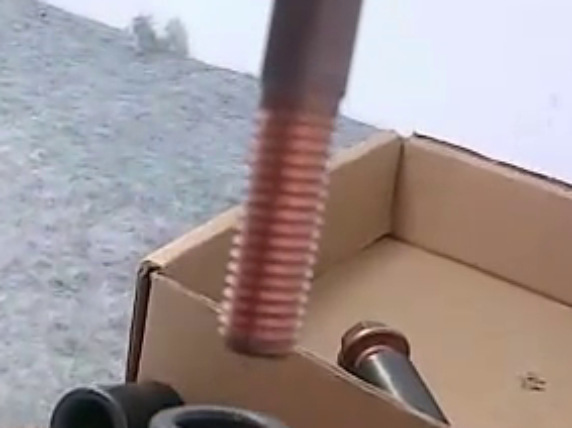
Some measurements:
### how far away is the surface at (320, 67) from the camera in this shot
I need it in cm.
9.7 cm

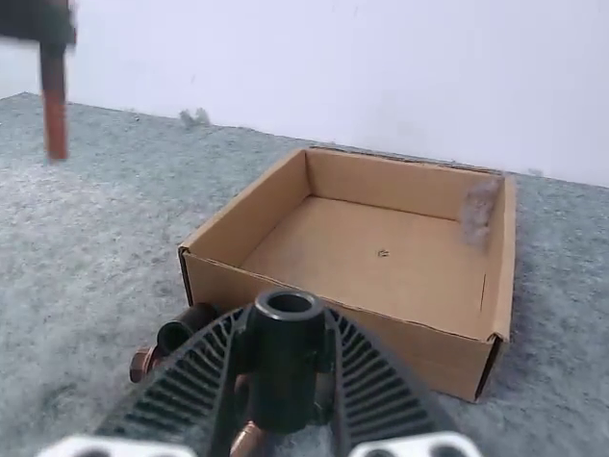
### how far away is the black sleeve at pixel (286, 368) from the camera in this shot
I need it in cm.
11.2 cm

